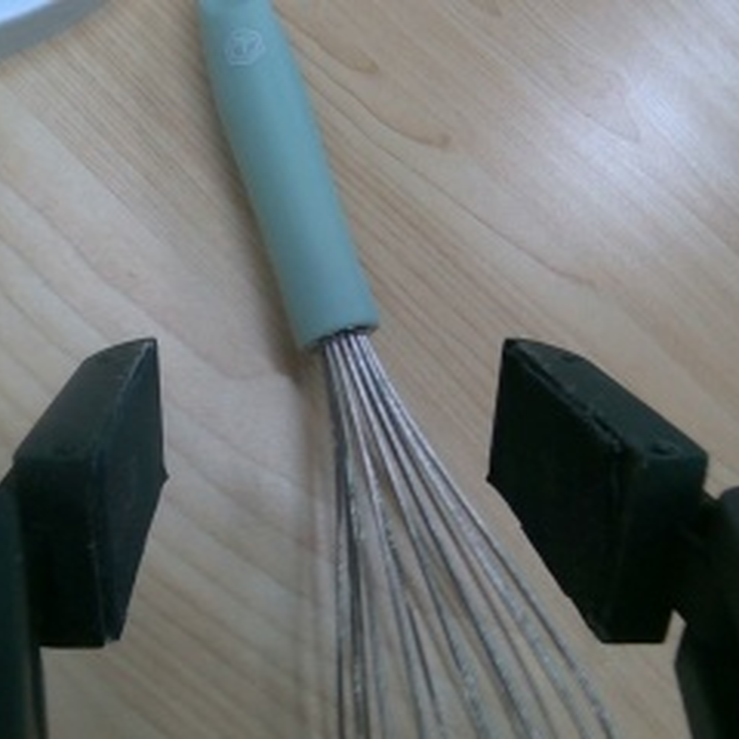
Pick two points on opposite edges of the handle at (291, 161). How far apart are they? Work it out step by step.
True size ≈ 2.4 cm
Edges: (241, 179), (326, 150)
Apparent size = √((326 − 241)² + (179 − 150)²) = 90 px
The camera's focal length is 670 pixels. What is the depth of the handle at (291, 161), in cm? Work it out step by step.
Depth = focal length × true size ÷ apparent size = 670 × 2.4 ÷ 90 = 17.9 cm
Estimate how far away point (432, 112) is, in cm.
21.7
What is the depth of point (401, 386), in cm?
19.0
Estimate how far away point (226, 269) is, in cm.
18.6
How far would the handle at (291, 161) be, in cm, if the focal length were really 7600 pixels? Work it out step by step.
Depth = focal length × true size ÷ apparent size = 7600 × 2.4 ÷ 90 = 202.7 cm
